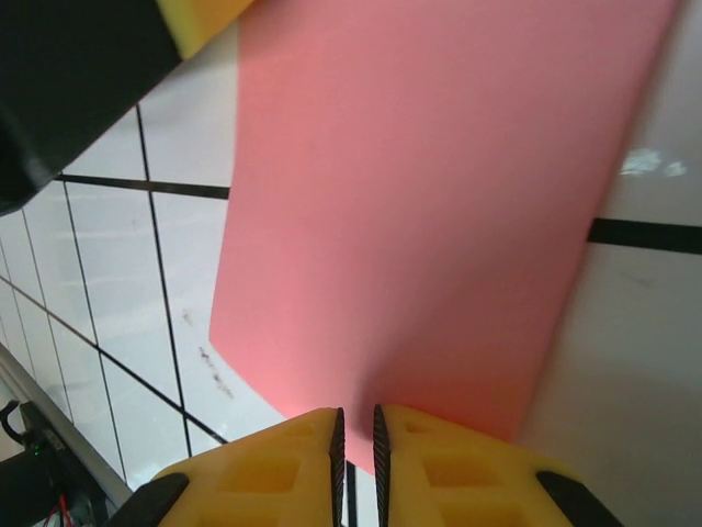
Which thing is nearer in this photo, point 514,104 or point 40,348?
point 514,104

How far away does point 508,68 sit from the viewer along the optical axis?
71mm

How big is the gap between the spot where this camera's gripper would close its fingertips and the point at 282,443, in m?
0.025

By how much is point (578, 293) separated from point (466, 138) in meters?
0.033

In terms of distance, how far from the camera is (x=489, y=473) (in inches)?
2.67

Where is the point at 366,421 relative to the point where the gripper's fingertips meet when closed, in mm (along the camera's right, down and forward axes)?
(2, 5, 19)

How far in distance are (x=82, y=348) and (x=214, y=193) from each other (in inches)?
8.16

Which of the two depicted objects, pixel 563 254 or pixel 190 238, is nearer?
pixel 563 254

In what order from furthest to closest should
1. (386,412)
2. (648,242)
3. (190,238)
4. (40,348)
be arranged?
(40,348) > (190,238) > (386,412) > (648,242)

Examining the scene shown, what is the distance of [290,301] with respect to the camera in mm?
122

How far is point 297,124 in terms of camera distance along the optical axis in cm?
10.5

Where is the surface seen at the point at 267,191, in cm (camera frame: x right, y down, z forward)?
(-2.3, -2.1, 11.8)

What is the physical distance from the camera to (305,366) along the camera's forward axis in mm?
125

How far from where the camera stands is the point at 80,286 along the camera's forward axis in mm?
251

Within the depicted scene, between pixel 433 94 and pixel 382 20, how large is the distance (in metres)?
0.019

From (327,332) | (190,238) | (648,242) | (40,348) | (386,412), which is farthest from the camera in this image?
(40,348)

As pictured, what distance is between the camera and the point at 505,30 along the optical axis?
7.0 cm

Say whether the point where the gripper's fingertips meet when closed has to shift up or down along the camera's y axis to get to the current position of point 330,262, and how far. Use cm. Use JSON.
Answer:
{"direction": "up", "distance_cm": 3.6}

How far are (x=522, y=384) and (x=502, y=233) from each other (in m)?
0.029

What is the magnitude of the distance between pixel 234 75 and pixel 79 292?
0.199 metres

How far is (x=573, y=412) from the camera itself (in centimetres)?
7.7

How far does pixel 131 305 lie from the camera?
205 millimetres

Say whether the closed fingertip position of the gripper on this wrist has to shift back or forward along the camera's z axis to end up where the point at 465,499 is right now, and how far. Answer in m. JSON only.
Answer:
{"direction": "back", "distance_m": 0.035}

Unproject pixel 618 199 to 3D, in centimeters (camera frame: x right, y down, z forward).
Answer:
(4.1, -1.0, 6.5)

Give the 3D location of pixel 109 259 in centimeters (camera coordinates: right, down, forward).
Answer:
(-11.8, -0.4, 21.0)

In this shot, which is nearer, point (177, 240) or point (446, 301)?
point (446, 301)

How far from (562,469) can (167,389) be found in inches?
7.10
